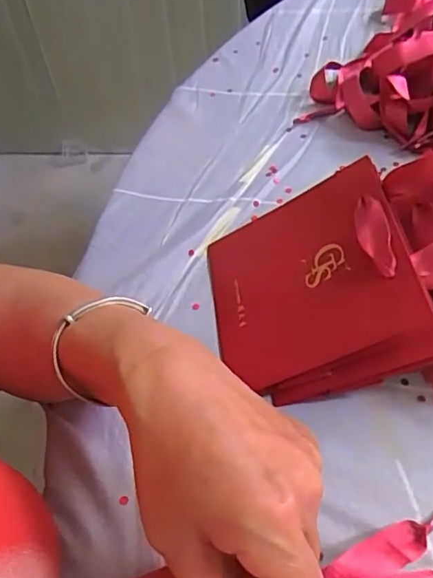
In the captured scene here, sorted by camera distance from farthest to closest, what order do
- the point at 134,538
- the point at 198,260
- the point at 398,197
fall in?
1. the point at 198,260
2. the point at 398,197
3. the point at 134,538

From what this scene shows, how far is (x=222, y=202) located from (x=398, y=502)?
271mm

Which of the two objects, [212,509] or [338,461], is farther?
[338,461]

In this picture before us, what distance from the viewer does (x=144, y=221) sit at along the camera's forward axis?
0.451m

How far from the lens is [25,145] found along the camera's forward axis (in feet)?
6.550

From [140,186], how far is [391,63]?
254 mm

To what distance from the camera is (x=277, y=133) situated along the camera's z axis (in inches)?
20.25

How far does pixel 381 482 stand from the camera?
0.310 m

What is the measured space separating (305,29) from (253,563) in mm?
611

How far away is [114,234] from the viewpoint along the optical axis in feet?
1.448

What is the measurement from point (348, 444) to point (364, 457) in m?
0.012

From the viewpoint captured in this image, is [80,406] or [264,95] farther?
[264,95]

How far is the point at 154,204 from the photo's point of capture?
467 millimetres

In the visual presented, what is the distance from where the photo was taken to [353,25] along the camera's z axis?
2.160ft

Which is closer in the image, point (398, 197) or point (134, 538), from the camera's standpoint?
point (134, 538)

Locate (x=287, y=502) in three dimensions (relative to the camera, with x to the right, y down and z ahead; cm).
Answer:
(2.5, 7.7, 18.7)

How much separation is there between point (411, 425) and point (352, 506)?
66mm

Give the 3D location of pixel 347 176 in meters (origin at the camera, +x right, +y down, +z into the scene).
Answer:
(0.092, -0.079, 0.379)

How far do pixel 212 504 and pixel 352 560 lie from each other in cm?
11.4

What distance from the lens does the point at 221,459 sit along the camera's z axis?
19.5 centimetres

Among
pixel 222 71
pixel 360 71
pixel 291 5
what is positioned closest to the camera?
pixel 360 71

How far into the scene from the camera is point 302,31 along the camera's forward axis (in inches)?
24.96

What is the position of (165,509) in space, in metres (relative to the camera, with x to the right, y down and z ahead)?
(-0.020, 0.086, 0.202)
